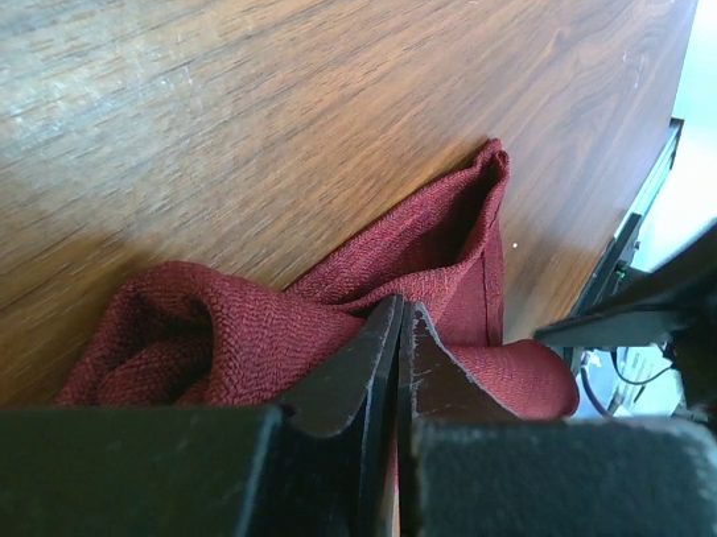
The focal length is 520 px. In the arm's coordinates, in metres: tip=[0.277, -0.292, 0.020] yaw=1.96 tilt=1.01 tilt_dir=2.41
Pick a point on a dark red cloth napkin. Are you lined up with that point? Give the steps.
Dark red cloth napkin: pixel (189, 333)
Spot straight below the gripper: (371, 296)
Offset right in the picture ~ -0.058 m
Offset up in the picture ~ 0.025 m (measured in the arm's xy plane; from this camera angle, the point appears below the landing spot)
Picture right, in the arm's axes = (cos(yaw), sin(yaw)) = (cos(1.96), sin(1.96)) = (-0.379, 0.925)
Picture up, in the arm's axes = (-sin(yaw), cos(yaw)) = (-0.925, -0.379)
Move = offset right * picture right + offset up * picture up = -0.058 * (-0.379, 0.925) + 0.025 * (-0.925, -0.379) = (-0.001, -0.063) m
Goal = tip + move = (0.277, -0.292) + (-0.001, -0.063) = (0.276, -0.355) m
Distance to move = sqrt((-0.001)**2 + (-0.063)**2) = 0.063 m
Lined up (within 0.02 m)? 0.063 >= 0.02, so no
